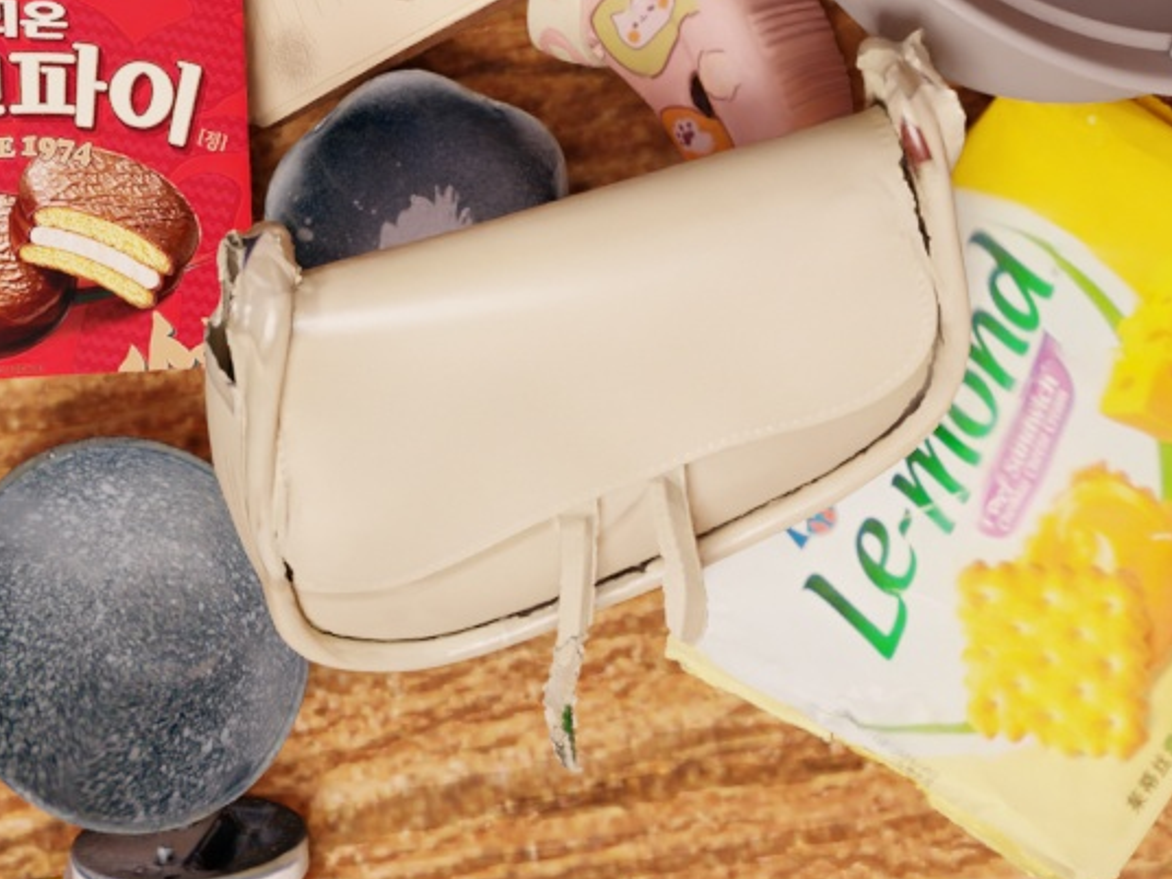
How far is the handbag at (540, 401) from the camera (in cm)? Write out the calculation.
Endpoints: (231, 517), (969, 295)
Real size ~ 22.1 cm
Size in pixels = sqrt((969 - 231)**2 + (517 - 295)**2) = 771 px
Focal length ~ 2010 px
Distance from the camera = focal length * real size / size in pixels = 2010 * 22.1 / 771 = 57.6 cm
